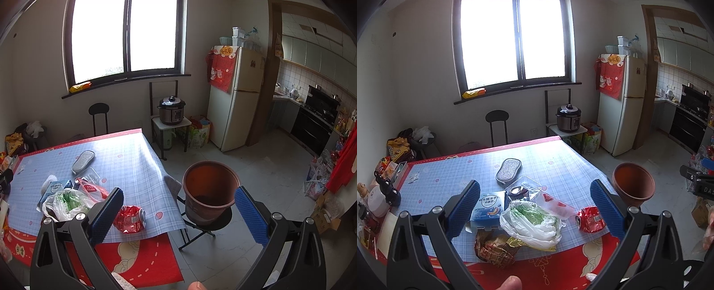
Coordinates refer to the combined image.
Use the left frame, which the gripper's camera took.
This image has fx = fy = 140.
Which of these two is further from the camera: pixel (265, 133), pixel (276, 151)? pixel (265, 133)
From the camera's point of view, is pixel (168, 56) or the bucket at (210, 189) farther away? pixel (168, 56)
distance camera pixel (263, 48)
No need to be exact. 109 cm
Report the point-to-point distance between the bucket at (210, 189) and pixel (186, 140). No need to be exact. 106 cm
Checking: how far is pixel (146, 178) from my camera right now? No need to be exact. 51 cm
Tell me the distance from the viewpoint to pixel (181, 40). No need to be exact. 137 cm
How far does pixel (186, 140) lie from the point of view of this shot? No need to be exact. 171 cm
How far is it from pixel (146, 178) over to pixel (276, 151)? No need to be exact. 225 cm
